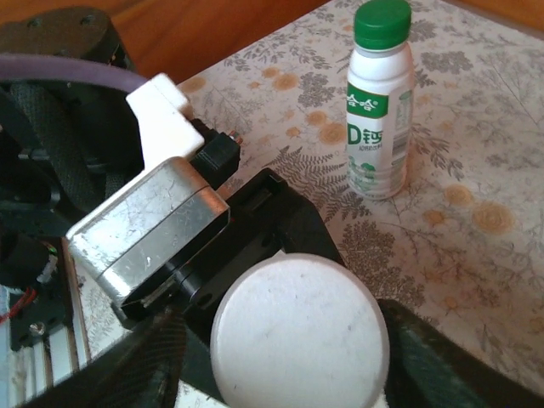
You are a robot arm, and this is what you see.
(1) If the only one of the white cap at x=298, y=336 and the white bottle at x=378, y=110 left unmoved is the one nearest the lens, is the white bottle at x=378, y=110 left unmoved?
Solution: no
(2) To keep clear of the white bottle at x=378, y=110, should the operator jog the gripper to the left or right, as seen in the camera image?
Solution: left
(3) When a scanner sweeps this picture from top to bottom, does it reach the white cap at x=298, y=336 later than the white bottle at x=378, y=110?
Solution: yes
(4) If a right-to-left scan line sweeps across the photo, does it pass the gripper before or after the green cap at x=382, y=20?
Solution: after
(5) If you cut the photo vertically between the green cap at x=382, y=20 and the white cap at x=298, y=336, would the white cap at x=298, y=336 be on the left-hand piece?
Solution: yes
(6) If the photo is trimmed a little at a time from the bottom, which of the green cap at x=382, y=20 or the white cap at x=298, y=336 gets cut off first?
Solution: the white cap
